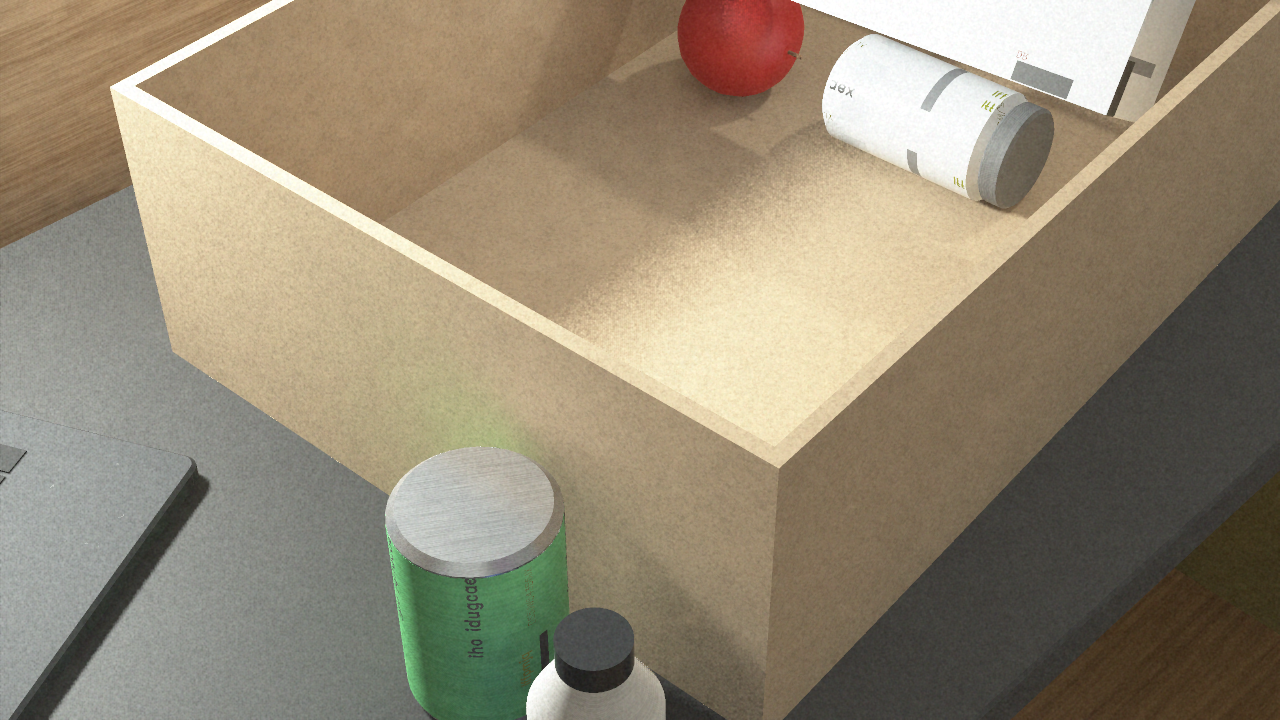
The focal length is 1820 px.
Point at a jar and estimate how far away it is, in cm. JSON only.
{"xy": [937, 121], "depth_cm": 104.5}
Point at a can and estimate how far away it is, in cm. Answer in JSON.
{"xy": [477, 579], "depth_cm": 72.7}
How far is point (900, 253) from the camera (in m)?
1.042
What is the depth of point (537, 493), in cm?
75.5
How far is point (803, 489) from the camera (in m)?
0.708
